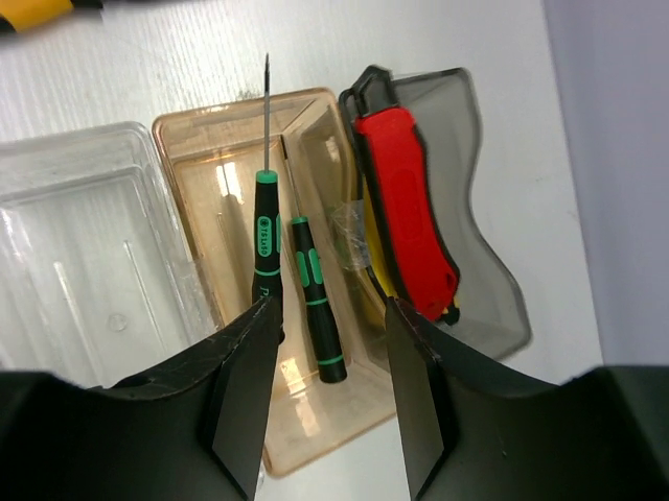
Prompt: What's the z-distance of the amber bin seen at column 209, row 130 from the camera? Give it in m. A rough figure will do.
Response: 0.17

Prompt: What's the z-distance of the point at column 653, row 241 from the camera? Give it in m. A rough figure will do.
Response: 0.33

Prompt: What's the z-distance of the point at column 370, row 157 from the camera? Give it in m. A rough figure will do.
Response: 0.20

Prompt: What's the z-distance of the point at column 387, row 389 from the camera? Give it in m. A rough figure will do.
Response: 0.22

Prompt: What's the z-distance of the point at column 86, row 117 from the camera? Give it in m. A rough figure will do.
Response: 0.20

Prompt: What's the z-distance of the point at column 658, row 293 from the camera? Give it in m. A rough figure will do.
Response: 0.33

